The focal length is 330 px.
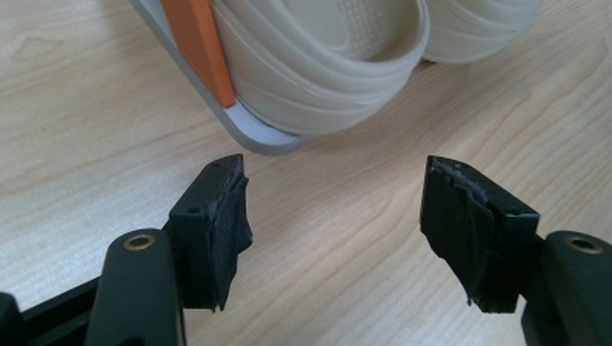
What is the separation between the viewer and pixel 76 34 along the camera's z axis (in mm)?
158

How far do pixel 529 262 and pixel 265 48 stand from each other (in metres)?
0.11

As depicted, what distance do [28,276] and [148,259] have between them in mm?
95

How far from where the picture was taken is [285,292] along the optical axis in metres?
0.14

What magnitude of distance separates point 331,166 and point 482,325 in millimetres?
111

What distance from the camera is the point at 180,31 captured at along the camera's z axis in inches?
5.67

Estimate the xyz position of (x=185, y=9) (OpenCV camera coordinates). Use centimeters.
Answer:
(-4.8, -6.4, 13.0)

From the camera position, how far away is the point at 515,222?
0.230ft

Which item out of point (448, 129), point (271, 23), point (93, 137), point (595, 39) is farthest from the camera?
point (595, 39)

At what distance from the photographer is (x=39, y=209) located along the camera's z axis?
0.13 m

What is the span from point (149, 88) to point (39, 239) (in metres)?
0.08

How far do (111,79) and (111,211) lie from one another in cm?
6.5

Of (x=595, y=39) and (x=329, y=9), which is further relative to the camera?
(x=595, y=39)

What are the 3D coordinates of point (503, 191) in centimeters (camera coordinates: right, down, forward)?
(4.7, 0.4, 8.0)

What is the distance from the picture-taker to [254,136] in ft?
0.51

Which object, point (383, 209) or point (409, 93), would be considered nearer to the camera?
point (383, 209)

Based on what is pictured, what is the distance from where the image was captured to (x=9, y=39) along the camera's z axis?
14.8 centimetres

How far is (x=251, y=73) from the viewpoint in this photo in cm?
13.7

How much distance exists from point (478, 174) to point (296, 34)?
0.249ft

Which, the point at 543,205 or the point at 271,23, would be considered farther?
the point at 543,205

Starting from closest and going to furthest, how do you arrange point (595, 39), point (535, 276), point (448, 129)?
point (535, 276), point (448, 129), point (595, 39)

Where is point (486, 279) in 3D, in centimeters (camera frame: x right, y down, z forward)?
(4.1, 2.4, 7.6)

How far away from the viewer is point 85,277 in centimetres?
12.5
